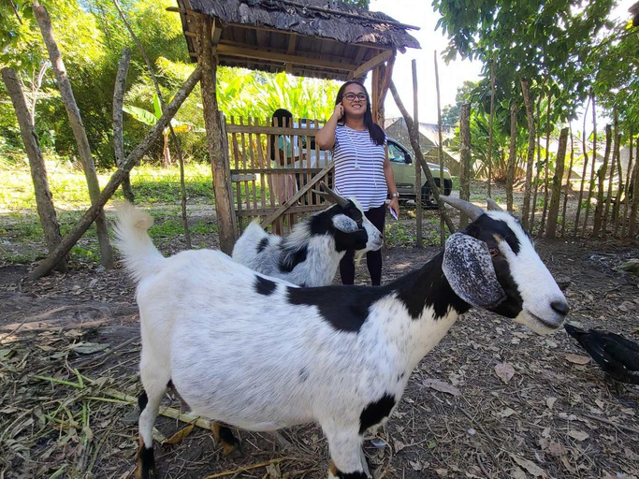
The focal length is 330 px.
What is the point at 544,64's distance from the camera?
4623 mm

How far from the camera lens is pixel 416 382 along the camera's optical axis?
2.68 meters

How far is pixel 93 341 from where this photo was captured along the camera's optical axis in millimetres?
3191

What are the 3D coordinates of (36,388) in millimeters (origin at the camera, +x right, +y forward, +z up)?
(-2117, 2588, -1119)

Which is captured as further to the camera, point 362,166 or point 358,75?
point 358,75

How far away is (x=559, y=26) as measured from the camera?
433 cm

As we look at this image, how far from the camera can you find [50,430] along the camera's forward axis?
7.41 feet

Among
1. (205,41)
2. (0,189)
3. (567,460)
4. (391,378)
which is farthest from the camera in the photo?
(0,189)

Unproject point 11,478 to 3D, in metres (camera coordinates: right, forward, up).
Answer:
(-1.73, 1.95, -1.35)

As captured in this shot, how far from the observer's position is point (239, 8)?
367cm

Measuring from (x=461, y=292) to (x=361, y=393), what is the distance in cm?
60

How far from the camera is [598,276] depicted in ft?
15.0

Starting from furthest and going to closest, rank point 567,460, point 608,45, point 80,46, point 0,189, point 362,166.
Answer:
point 80,46 > point 0,189 > point 608,45 > point 362,166 > point 567,460

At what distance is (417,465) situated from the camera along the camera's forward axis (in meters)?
1.99

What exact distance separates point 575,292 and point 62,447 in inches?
208

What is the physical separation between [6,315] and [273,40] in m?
4.83

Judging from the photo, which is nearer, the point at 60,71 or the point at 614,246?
the point at 60,71

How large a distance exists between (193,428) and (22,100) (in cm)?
474

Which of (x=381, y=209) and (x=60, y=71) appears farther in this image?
(x=60, y=71)

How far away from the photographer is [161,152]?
62.3 ft

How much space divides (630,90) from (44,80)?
19566mm

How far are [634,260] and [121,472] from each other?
693cm

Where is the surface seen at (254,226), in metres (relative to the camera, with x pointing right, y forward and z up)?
(-0.64, 3.34, 0.12)
